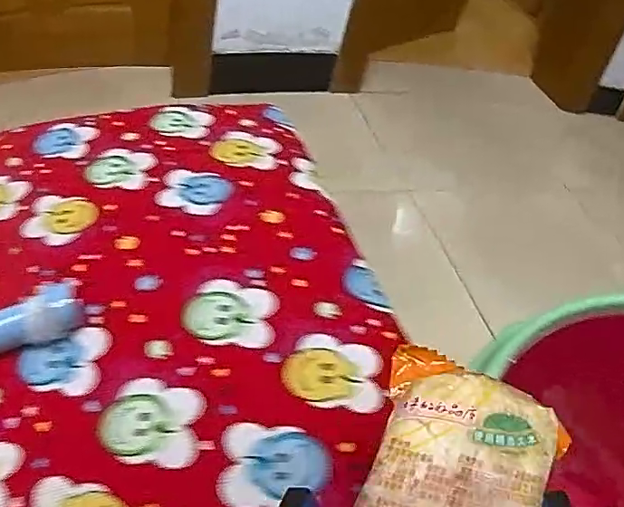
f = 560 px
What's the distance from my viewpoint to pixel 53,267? 24.2 centimeters, roughly.
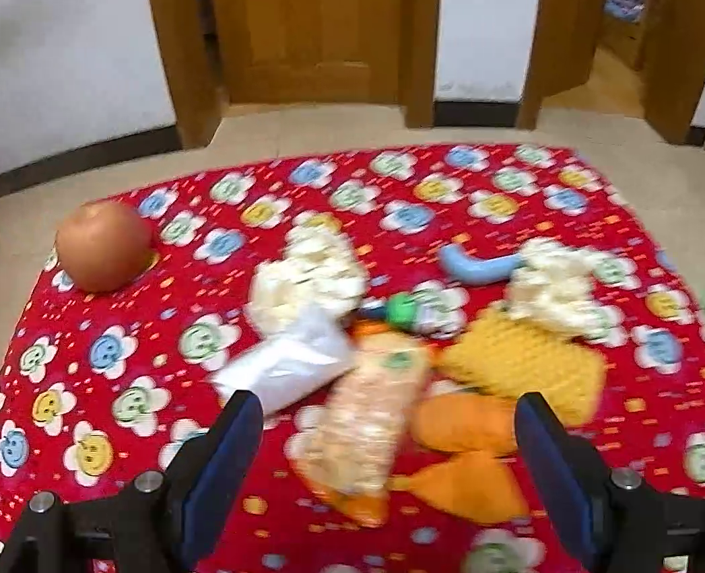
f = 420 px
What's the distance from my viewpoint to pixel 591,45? 171.5 centimeters, roughly.
